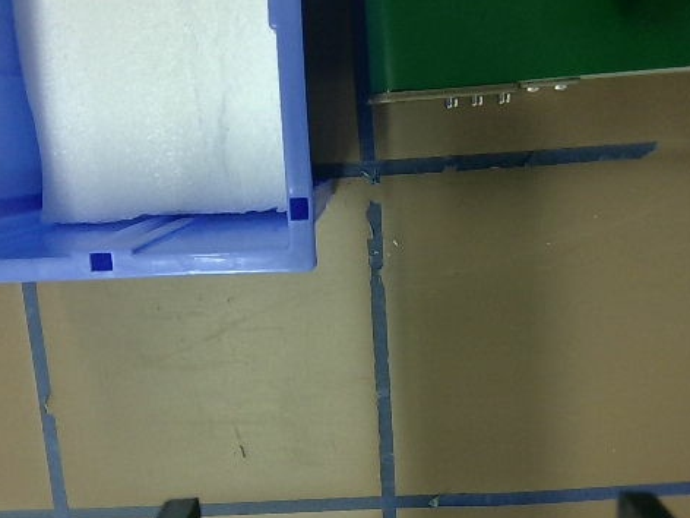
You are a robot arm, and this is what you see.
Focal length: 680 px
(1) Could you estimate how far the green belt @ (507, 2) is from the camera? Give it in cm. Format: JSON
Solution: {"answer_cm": 35.5}
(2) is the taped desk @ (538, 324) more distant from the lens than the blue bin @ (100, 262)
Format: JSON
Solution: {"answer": true}
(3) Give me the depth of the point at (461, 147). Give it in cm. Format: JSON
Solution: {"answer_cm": 44.1}
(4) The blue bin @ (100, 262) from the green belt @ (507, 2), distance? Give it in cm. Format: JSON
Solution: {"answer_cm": 24.5}
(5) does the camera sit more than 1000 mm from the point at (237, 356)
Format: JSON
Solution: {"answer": false}
